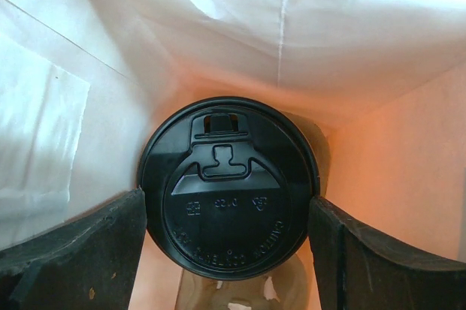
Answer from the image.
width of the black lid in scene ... 77 millimetres
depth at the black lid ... 143 millimetres
